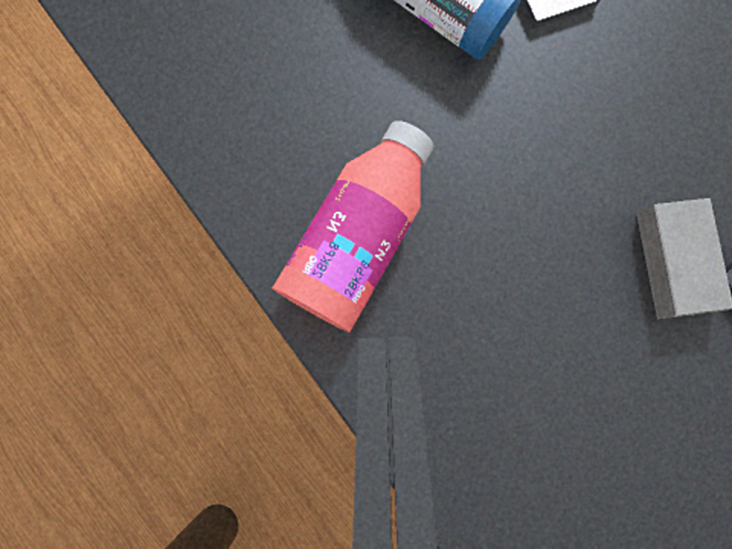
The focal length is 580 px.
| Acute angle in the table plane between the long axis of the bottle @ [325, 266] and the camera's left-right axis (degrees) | 61° |
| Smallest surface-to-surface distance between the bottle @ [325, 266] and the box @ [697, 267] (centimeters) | 14.3cm |
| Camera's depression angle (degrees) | 81° |
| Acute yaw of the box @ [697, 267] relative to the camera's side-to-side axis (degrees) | 83° |
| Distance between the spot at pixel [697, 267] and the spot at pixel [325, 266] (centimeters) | 22.9cm |
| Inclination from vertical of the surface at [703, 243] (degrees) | 90° |
